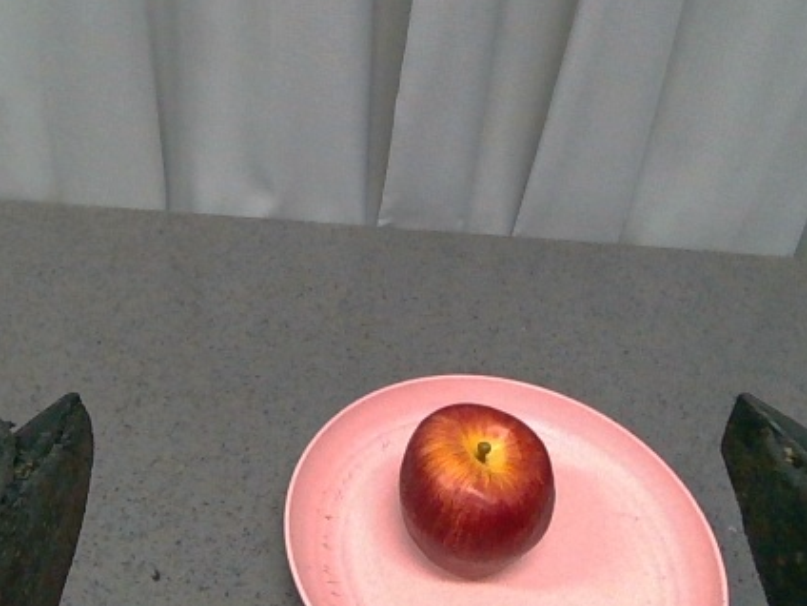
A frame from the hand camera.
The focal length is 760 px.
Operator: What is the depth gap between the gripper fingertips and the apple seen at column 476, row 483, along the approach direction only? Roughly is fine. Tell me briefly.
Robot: 19 cm more.
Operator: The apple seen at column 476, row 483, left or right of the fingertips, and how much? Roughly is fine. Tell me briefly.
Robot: 6 cm right, more or less.
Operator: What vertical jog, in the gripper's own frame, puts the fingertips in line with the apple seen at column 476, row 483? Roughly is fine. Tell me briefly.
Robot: Target offset 20 cm down.
